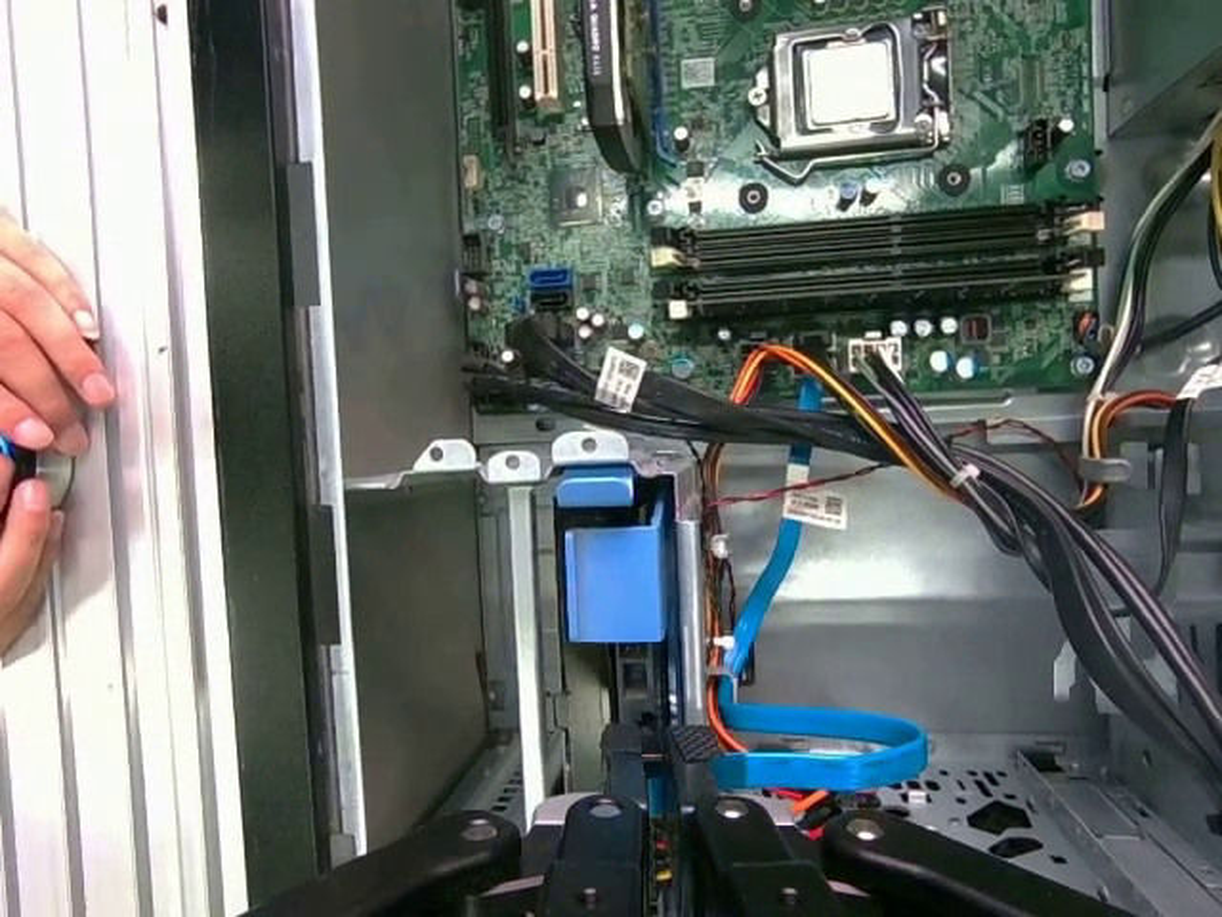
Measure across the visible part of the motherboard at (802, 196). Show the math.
Real span ≈ 24.6 cm
Endpoints: (463, 196), (1096, 196)
Span in the image = 1096 - 463 = 633 px
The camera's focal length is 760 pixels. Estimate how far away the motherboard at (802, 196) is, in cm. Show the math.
Depth = focal length · real span / span in the image = 760 · 24.6 / 633 = 29.5 cm
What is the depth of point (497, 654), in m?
0.334
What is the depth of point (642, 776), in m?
0.142
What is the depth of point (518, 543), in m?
0.178
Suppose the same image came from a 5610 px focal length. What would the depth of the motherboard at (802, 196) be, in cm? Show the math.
Depth = focal length · real span / span in the image = 5610 · 24.6 / 633 = 218.0 cm
